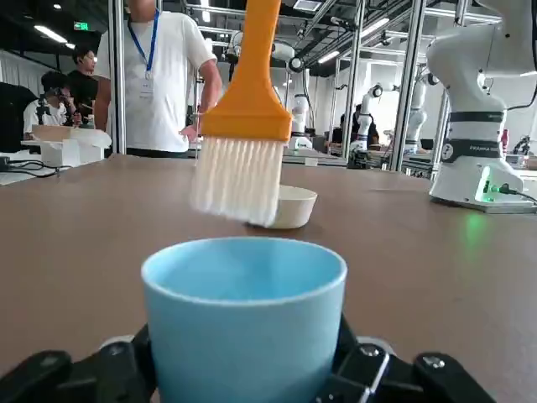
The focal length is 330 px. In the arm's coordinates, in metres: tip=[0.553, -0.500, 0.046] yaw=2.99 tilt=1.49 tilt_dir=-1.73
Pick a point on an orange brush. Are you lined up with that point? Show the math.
Orange brush: pixel (242, 117)
Spot straight below the gripper: (252, 311)
Gap right in the image ≈ -0.012 m
Gap up in the image ≈ 0.044 m
Image right, in the arm's axes = (cos(yaw), sin(yaw)) = (cos(2.99), sin(2.99)) = (-0.989, 0.151)
Image up, in the arm's axes = (-sin(yaw), cos(yaw)) = (-0.151, -0.989)
Move = gap right × image right + gap up × image up = -0.012 × (-0.989, 0.151) + 0.044 × (-0.151, -0.989) = (0.005, -0.045) m
Target = tip + move = (0.553, -0.500) + (0.005, -0.045) = (0.558, -0.545) m
Length of the move = √(0.005² + (-0.045)²) = 0.045 m
Lined up (within 0.02 m)? 0.045 ≥ 0.02, so no
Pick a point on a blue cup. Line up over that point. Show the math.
Blue cup: pixel (244, 327)
Spot straight below the gripper: (252, 311)
Gap right in the image ≈ 0.001 m
Gap up in the image ≈ -0.064 m
Image right, in the arm's axes = (cos(yaw), sin(yaw)) = (cos(2.99), sin(2.99)) = (-0.989, 0.151)
Image up, in the arm's axes = (-sin(yaw), cos(yaw)) = (-0.151, -0.989)
Move = gap right × image right + gap up × image up = 0.001 × (-0.989, 0.151) + (-0.064) × (-0.151, -0.989) = (0.009, 0.063) m
Target = tip + move = (0.553, -0.500) + (0.009, 0.063) = (0.562, -0.437) m
Length of the move = √(0.009² + 0.063²) = 0.064 m
Lined up to begin with (within 0.02 m)? 0.064 ≥ 0.02, so no
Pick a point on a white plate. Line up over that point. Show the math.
White plate: pixel (294, 208)
Spot straight below the gripper: (252, 311)
Gap right in the image ≈ 0.037 m
Gap up in the image ≈ 0.294 m
Image right, in the arm's axes = (cos(yaw), sin(yaw)) = (cos(2.99), sin(2.99)) = (-0.989, 0.151)
Image up, in the arm's axes = (-sin(yaw), cos(yaw)) = (-0.151, -0.989)
Move = gap right × image right + gap up × image up = 0.037 × (-0.989, 0.151) + 0.294 × (-0.151, -0.989) = (-0.081, -0.285) m
Target = tip + move = (0.553, -0.500) + (-0.081, -0.285) = (0.472, -0.785) m
Length of the move = √((-0.081)² + (-0.285)²) = 0.296 m
Lined up to begin with (within 0.02 m)? 0.296 ≥ 0.02, so no
